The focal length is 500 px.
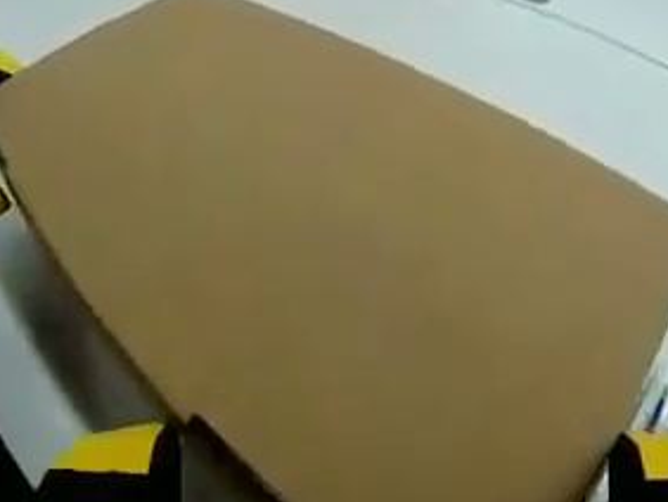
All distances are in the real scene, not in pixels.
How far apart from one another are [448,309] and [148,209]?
0.305ft

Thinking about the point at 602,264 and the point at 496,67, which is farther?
the point at 496,67

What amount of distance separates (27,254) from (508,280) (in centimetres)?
26.4

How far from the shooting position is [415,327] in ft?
0.393

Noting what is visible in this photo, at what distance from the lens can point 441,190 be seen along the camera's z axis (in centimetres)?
14.6

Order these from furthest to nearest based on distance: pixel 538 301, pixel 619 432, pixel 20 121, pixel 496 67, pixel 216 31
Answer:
pixel 496 67
pixel 216 31
pixel 20 121
pixel 538 301
pixel 619 432

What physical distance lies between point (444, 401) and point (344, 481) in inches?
1.14

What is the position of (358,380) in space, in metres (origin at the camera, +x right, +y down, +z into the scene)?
(0.005, 0.030, 0.113)

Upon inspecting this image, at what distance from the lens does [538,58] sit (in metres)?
0.387

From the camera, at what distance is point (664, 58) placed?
1.327ft

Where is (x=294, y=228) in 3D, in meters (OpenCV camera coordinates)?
(-0.011, -0.006, 0.139)

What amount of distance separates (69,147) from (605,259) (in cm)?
18.5

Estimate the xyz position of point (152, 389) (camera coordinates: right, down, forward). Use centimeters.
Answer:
(-4.5, 3.5, 11.6)

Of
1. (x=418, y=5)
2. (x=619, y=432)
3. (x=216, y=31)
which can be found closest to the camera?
(x=619, y=432)

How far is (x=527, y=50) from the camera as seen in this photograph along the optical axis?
394mm

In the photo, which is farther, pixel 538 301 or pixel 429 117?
pixel 429 117

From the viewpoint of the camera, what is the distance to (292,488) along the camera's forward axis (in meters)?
0.098

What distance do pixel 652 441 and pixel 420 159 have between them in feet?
0.350

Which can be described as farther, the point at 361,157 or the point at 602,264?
the point at 361,157

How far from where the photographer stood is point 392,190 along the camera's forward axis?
0.147m

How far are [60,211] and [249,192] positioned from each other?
0.217 feet

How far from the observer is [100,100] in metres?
0.181

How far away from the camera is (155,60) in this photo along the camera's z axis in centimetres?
19.5
